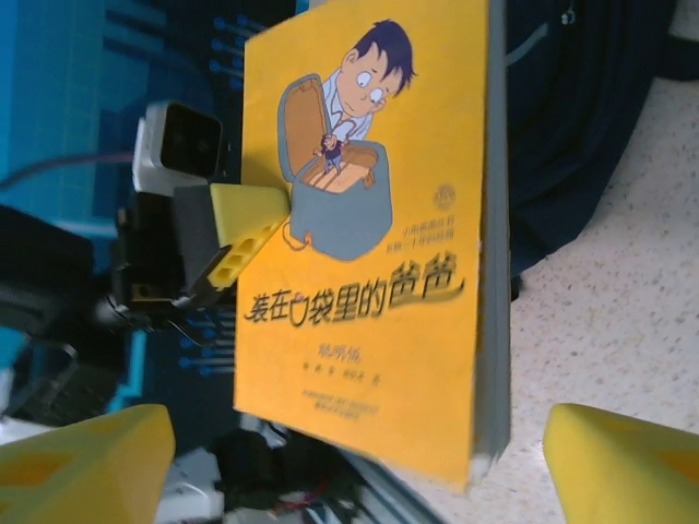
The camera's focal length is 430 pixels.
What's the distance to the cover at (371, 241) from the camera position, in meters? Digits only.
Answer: 0.181
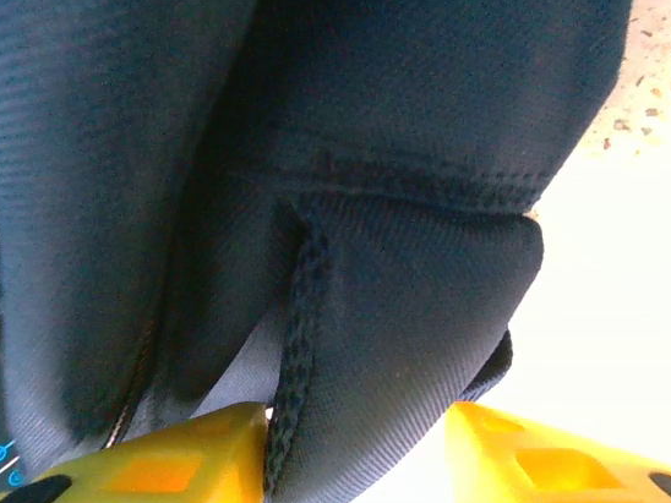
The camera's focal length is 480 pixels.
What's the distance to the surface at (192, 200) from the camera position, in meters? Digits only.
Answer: 0.073
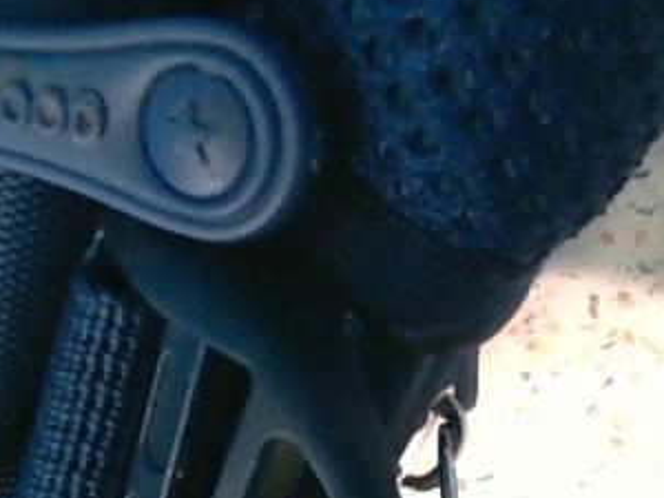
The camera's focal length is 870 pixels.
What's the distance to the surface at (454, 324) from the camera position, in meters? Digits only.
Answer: 0.062
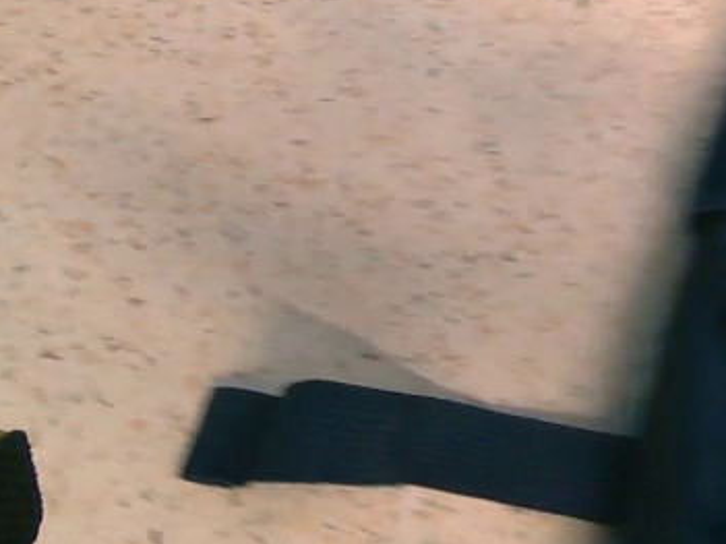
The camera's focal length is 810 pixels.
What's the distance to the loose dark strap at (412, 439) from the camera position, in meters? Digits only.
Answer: 0.225
